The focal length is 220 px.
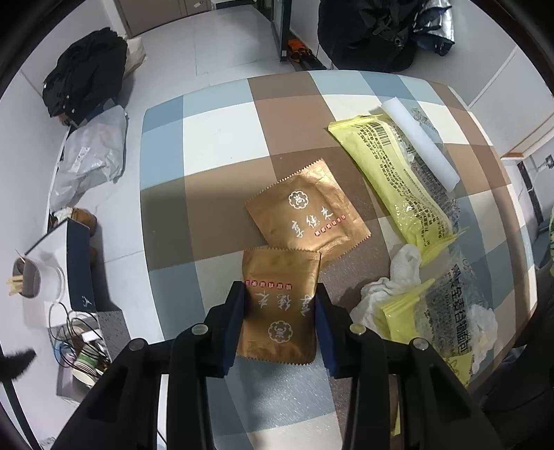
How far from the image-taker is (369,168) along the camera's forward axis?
14.1cm

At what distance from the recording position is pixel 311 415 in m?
0.099

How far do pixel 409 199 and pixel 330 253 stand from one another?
0.238ft

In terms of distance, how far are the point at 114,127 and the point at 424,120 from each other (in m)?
0.906

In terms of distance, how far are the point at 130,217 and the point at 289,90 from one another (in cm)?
62.8

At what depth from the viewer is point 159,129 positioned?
0.155 metres

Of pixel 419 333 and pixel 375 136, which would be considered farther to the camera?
pixel 375 136

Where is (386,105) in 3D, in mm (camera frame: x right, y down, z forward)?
(94, -105, 148)

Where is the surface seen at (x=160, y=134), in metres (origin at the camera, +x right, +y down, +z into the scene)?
(-0.100, -0.080, 0.154)

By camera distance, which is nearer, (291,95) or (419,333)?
(419,333)

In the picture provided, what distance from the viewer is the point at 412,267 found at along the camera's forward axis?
0.121 metres

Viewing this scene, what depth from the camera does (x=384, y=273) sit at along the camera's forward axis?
12.9 cm

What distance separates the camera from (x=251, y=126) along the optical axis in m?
0.156

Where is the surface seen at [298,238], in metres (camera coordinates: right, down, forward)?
(0.013, 0.008, 0.128)

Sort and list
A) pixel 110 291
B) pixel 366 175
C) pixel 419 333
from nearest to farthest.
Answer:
pixel 419 333 → pixel 366 175 → pixel 110 291

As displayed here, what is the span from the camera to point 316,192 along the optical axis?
0.451 ft

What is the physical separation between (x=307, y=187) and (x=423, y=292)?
4.04 inches

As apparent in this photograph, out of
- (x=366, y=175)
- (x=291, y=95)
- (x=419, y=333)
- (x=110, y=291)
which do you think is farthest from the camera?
(x=110, y=291)

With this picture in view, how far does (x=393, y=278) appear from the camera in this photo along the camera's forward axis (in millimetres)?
123

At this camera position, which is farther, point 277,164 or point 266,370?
point 277,164

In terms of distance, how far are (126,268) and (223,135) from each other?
59.0cm

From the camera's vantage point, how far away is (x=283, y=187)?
13.9 cm

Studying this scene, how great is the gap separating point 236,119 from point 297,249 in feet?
0.376
